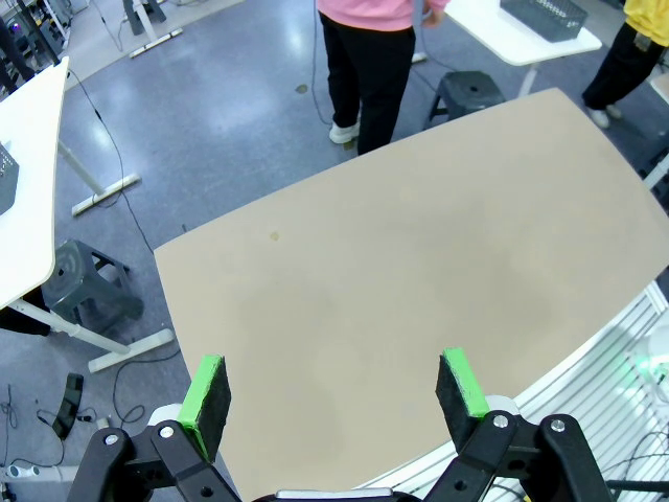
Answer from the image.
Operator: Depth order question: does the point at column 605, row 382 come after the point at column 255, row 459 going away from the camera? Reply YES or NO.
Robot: YES.
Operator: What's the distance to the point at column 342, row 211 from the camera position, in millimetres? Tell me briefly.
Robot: Roughly 781 mm.
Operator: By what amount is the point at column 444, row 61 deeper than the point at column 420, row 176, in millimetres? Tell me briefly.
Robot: by 1437 mm
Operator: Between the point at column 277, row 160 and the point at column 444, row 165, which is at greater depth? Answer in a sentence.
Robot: The point at column 277, row 160 lies farther out.
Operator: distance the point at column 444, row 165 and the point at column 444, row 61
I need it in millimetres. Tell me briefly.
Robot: Estimated: 1880 mm.
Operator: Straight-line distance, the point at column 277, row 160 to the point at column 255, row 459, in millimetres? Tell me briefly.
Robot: Close to 1648 mm.
